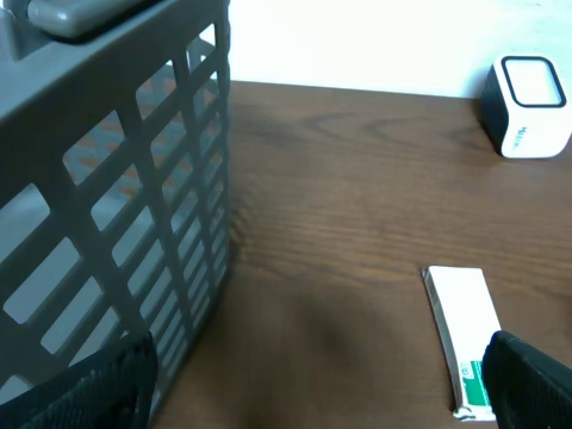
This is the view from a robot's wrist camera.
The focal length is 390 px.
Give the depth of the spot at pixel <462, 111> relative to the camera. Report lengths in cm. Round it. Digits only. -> 55
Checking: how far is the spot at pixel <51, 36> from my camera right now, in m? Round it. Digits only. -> 0.09
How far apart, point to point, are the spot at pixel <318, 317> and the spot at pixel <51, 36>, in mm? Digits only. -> 291
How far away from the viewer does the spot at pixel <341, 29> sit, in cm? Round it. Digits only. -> 53
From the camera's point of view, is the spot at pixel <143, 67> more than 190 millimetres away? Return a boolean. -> False
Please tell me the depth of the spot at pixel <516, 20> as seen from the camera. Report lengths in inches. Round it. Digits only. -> 19
